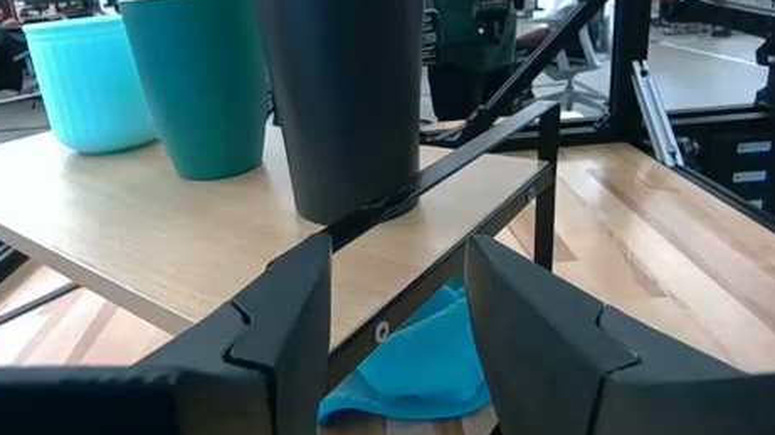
vertical aim offset for the green cup, gripper frame (millimetres; use signs: + is up) = 26
the green cup sideways correction (millimetres; positive means right) = -96
forward distance from the gripper tips along the approach axis to the green cup (millimetres) = 190
